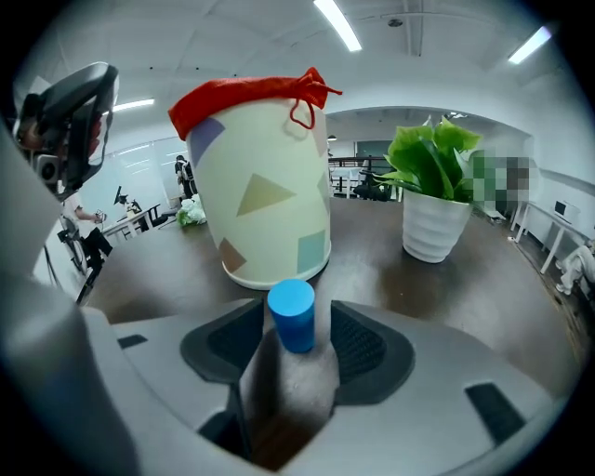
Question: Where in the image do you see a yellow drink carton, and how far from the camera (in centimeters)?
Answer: Yellow drink carton not found.

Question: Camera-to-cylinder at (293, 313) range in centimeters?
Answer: Roughly 8 centimetres.

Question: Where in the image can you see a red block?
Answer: Can't see any red block.

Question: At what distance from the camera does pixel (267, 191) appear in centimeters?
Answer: Roughly 11 centimetres.

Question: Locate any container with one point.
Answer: (265, 185)

